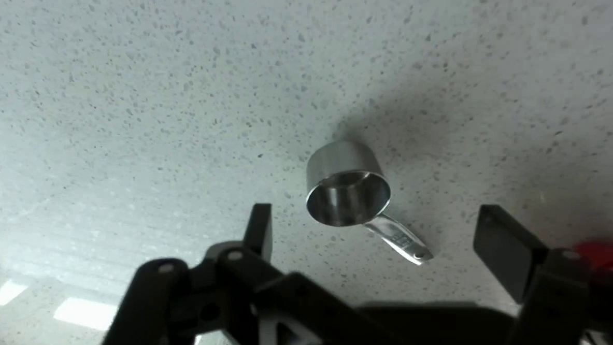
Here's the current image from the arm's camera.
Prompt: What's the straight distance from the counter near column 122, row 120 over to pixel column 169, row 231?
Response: 9.8 cm

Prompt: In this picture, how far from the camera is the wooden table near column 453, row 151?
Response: I can't spot any wooden table.

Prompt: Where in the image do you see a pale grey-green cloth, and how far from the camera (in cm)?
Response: No pale grey-green cloth in view, so I can't say.

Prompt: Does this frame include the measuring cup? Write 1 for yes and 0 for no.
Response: 1

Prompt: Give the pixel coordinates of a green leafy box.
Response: I don't see a green leafy box.

